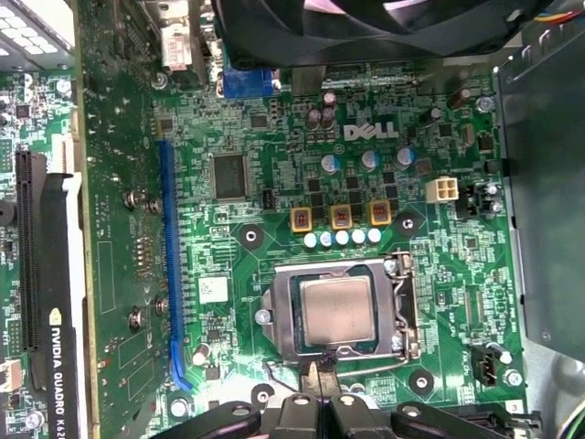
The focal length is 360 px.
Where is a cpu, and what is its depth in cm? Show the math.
Location: (337, 312)
Edge pixels: (303, 314), (372, 307)
Apparent span = sqrt((372 - 303)^2 + (314 - 307)^2) = 69 px
True span: about 3.2 cm
Depth = focal length * true span / apparent span = 360 * 3.2 / 69 = 16.7 cm
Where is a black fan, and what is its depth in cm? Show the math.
Location: (366, 27)
Edge pixels: (220, 34), (514, 34)
Apparent span = 514 - 220 = 294 px
True span: about 9.2 cm
Depth = focal length * true span / apparent span = 360 * 9.2 / 294 = 11.3 cm
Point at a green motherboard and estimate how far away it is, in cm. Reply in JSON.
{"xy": [275, 137], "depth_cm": 17.4}
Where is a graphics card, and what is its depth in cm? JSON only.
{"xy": [50, 303], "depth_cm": 10.0}
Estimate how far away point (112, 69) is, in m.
0.12
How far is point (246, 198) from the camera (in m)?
0.17
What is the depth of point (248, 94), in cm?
17.2
